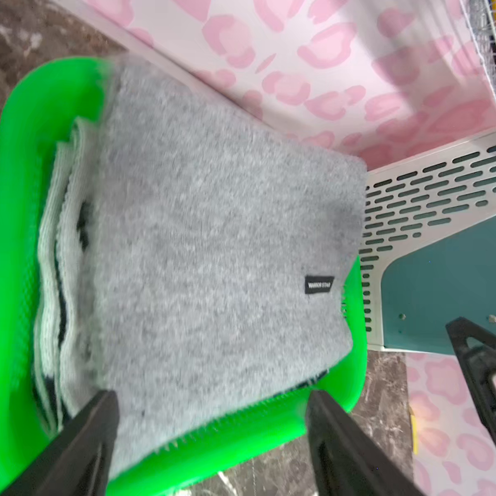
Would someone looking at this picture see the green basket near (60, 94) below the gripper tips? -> No.
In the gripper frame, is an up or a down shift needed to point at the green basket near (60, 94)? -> Up.
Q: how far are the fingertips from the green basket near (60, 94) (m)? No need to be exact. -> About 0.19 meters.
